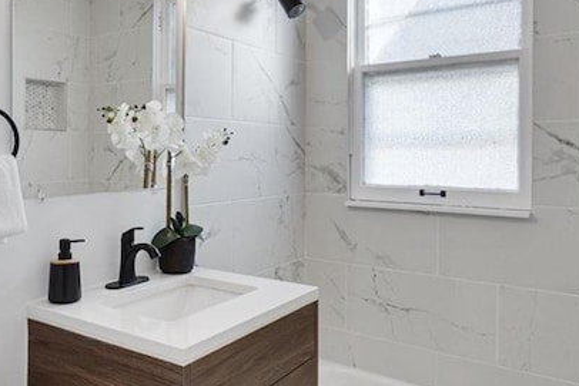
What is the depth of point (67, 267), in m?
1.336
